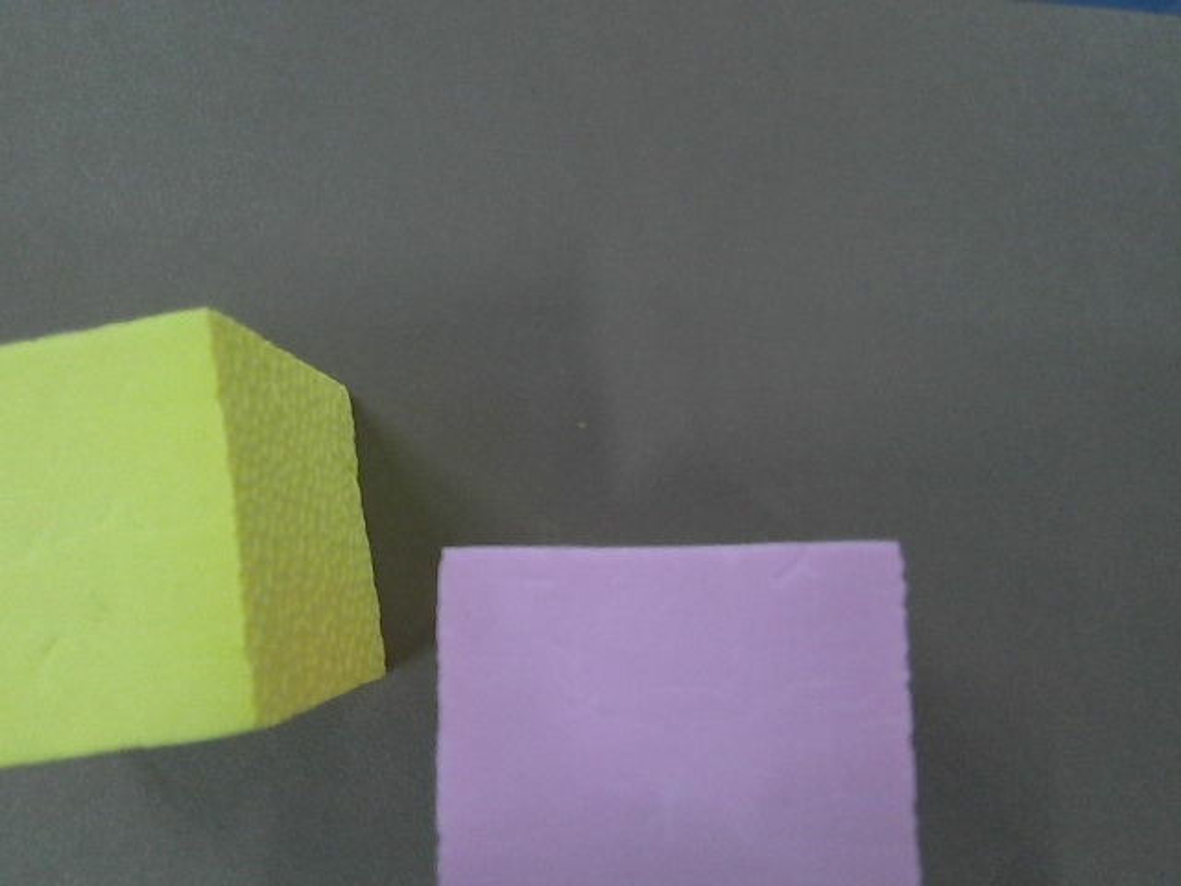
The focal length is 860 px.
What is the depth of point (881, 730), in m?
0.113
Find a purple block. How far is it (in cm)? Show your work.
Location: (667, 715)
Edge pixels: (440, 714), (908, 714)
Size in the image = 908 − 440 = 468 px
Actual size ≈ 6.2 cm
Distance = focal length × actual size / size in the image = 860 × 6.2 / 468 = 11.4 cm
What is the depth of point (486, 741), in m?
0.115
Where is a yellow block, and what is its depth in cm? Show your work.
Location: (187, 573)
Edge pixels: (141, 321), (196, 740)
Size in the image = √((196 − 141)² + (740 − 321)²) = 423 px
Actual size ≈ 6.0 cm
Distance = focal length × actual size / size in the image = 860 × 6.0 / 423 = 12.2 cm
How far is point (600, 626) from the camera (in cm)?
11.6
